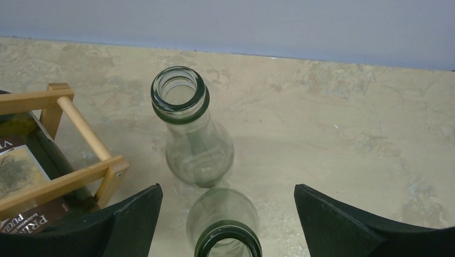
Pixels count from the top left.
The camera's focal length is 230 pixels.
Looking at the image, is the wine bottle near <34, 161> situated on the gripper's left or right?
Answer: The wine bottle near <34, 161>? left.
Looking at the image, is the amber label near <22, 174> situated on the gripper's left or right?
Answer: The amber label near <22, 174>? left.
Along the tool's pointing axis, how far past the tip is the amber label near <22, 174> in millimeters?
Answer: 48 millimeters in the pointing direction.
